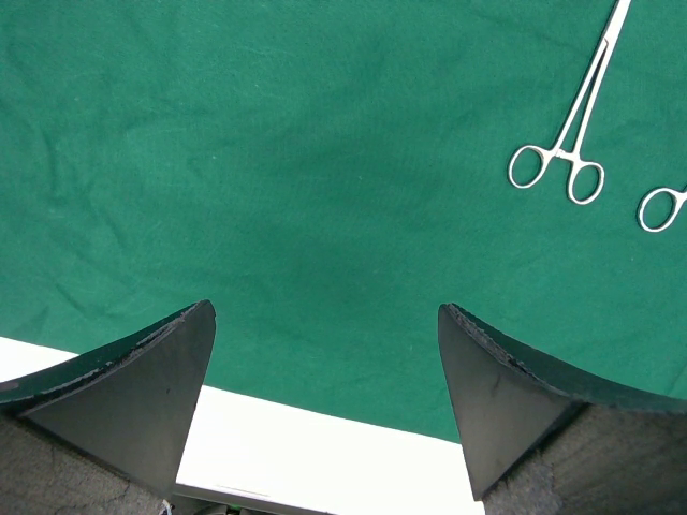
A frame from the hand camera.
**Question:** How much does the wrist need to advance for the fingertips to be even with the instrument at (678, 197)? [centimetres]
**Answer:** 13.6 cm.

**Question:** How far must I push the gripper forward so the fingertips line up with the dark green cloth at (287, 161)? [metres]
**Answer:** 0.138 m.

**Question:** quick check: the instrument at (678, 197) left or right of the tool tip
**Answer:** Right.

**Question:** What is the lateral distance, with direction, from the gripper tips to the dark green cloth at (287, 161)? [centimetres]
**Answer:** 3.2 cm left.

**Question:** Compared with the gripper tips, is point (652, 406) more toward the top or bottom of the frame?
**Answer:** Bottom.

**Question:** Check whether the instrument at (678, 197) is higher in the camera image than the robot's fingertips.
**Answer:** Yes.

